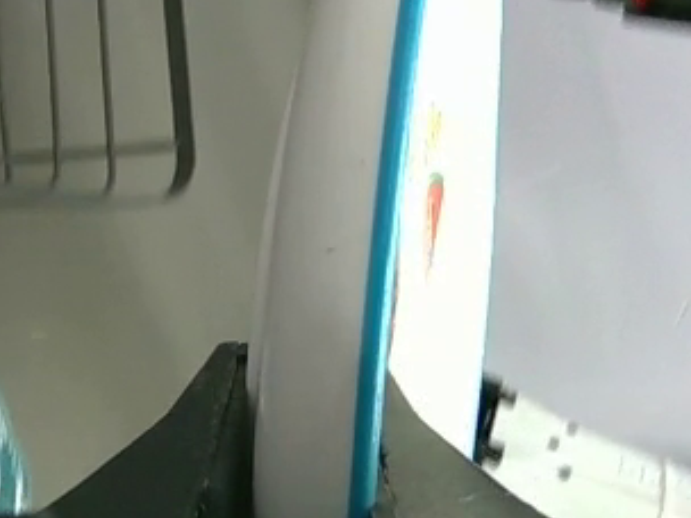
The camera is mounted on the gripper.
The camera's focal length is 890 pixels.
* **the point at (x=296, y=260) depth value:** 9.1 centimetres
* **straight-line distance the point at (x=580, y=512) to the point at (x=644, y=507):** 3.8 centimetres
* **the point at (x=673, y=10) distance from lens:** 31.8 centimetres
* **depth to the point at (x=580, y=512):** 50.0 centimetres
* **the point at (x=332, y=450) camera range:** 8.9 centimetres
